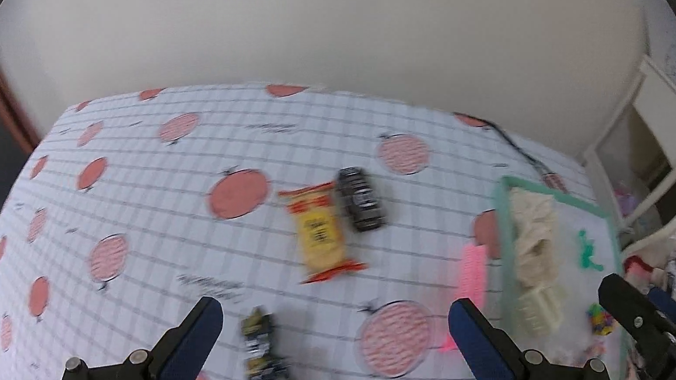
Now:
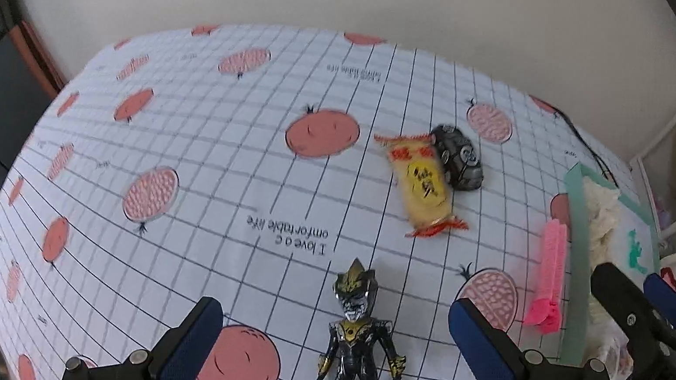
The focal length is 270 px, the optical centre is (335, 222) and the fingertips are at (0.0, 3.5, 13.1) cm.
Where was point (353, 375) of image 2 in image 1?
out of view
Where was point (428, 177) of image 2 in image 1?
[322, 226]
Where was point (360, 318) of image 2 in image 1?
[264, 355]
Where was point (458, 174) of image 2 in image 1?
[356, 217]
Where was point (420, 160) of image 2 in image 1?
[315, 211]
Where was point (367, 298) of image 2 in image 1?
[268, 338]
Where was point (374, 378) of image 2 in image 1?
out of view
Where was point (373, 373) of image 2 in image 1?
out of view
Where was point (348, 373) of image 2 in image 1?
out of view
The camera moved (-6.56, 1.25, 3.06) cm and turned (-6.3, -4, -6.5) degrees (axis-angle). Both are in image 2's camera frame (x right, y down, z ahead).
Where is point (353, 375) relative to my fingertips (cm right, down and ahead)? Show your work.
In image 1: out of view, so can't triangulate
Estimated depth ≈ 14.4 cm
Right of the camera ≈ 1.1 cm
Down from the camera ≈ 9.3 cm
From the fingertips = (right, down, depth) - fingertips = (1.1, 9.3, 14.4) - (0.0, 3.5, 13.1) = (1.1, 5.8, 1.3) cm
Would closing now pinch that exact spot? no
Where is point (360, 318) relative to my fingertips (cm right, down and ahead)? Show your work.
In image 1: (264, 355)
Lens distortion: too large to triangulate
Estimated depth ≈ 15.5 cm
Right of the camera ≈ 1.5 cm
Down from the camera ≈ 5.8 cm
From the fingertips = (right, down, depth) - fingertips = (1.5, 5.8, 15.5) - (0.0, 3.5, 13.1) = (1.5, 2.3, 2.4) cm
Would closing now pinch that exact spot? no
